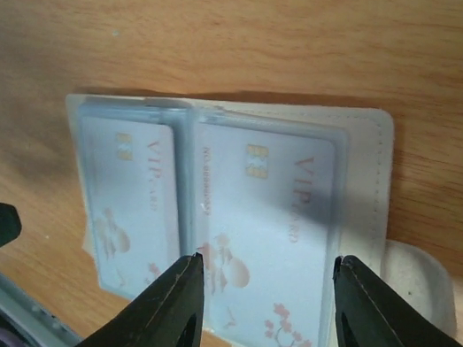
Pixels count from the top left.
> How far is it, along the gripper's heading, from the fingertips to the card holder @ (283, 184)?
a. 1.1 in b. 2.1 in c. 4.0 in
a.
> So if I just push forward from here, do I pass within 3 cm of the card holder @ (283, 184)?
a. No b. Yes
b.
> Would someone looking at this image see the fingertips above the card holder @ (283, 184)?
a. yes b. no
b.
